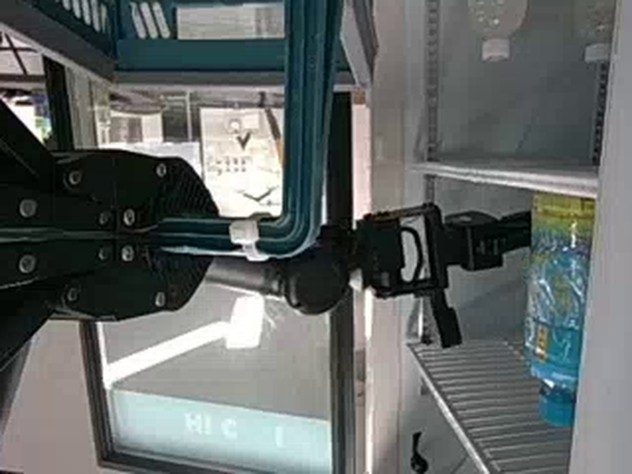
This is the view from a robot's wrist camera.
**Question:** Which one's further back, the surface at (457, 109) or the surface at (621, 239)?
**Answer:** The surface at (457, 109) is the more distant one.

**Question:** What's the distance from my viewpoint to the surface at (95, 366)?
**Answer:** I'd say 854 millimetres.

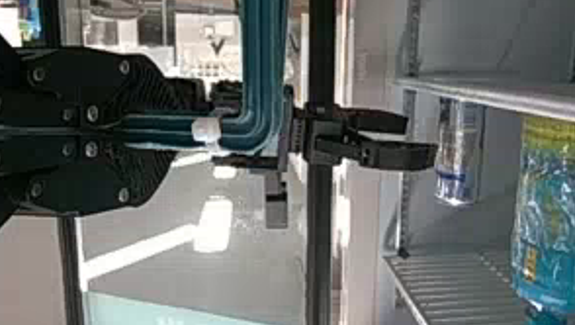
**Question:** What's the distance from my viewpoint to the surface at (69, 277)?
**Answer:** I'd say 855 millimetres.

